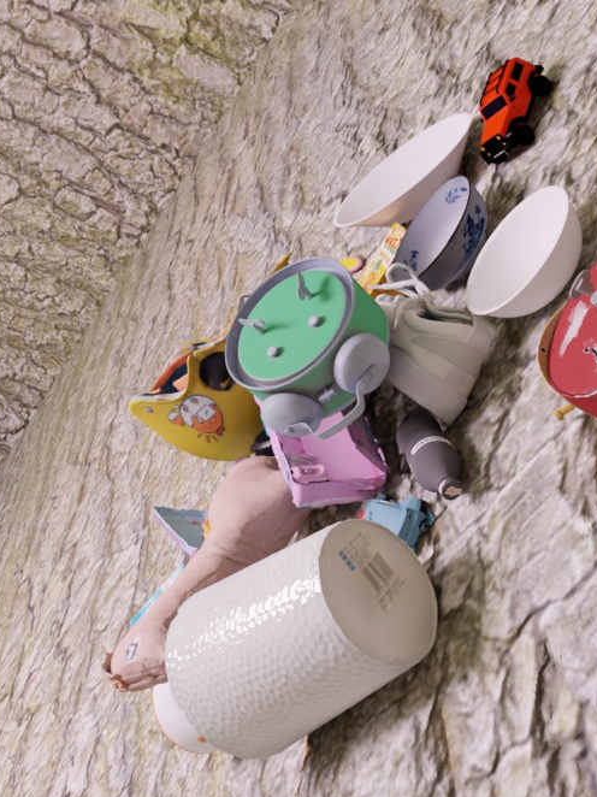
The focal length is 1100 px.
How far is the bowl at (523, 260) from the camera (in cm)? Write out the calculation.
Endpoints: (565, 190), (476, 315)
Physical span ≈ 11.5 cm
Apparent span = √((565 − 476)² + (315 − 190)²) = 153 px
Depth = focal length × physical span ÷ apparent span = 1100 × 11.5 ÷ 153 = 82.7 cm
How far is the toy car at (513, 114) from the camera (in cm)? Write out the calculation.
Endpoints: (526, 60), (490, 164)
Physical span ≈ 10.1 cm
Apparent span = √((526 − 490)² + (164 − 60)²) = 110 px
Depth = focal length × physical span ÷ apparent span = 1100 × 10.1 ÷ 110 = 101.0 cm
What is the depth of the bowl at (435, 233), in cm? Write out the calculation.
Endpoints: (479, 193), (415, 275)
Physical span ≈ 9.4 cm
Apparent span = √((479 − 415)² + (275 − 193)²) = 104 px
Depth = focal length × physical span ÷ apparent span = 1100 × 9.4 ÷ 104 = 99.4 cm
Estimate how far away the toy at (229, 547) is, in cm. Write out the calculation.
Endpoints: (283, 475), (114, 687)
Physical span ≈ 23.2 cm
Apparent span = √((283 − 114)² + (687 − 475)²) = 271 px
Depth = focal length × physical span ÷ apparent span = 1100 × 23.2 ÷ 271 = 94.2 cm
